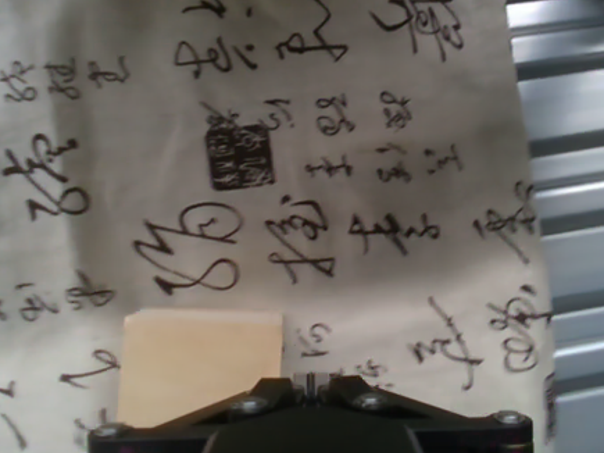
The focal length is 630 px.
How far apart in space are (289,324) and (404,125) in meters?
0.113

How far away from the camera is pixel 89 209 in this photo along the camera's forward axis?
11.77 inches

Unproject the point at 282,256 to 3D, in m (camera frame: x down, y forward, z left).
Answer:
(0.015, 0.305, 0.009)

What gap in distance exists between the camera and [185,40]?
0.998 ft

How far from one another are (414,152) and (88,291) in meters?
0.170

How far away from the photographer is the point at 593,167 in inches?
12.35

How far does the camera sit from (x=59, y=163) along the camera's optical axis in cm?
29.8

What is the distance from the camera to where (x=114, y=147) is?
0.986ft

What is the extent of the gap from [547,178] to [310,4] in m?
0.147

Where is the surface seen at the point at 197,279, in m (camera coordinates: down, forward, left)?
(0.025, 0.302, 0.050)

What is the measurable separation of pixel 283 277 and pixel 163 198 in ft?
0.227

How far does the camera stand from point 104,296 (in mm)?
299

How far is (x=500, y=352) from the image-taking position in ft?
0.990

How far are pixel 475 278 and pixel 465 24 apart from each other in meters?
0.127

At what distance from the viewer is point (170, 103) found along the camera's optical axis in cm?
30.3

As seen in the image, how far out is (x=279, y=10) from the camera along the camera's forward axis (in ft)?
1.006

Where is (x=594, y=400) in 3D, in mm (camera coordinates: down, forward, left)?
(86, 310, -145)

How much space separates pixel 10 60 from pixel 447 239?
0.225 meters
